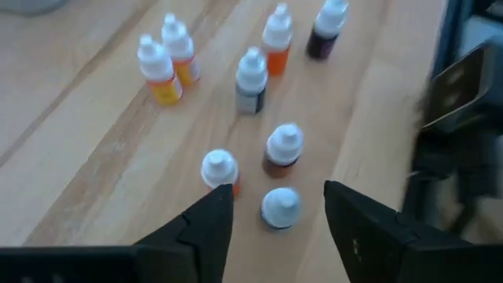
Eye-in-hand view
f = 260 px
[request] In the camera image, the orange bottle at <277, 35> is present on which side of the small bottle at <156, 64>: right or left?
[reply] Right.
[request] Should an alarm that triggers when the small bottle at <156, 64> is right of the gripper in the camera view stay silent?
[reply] Yes.
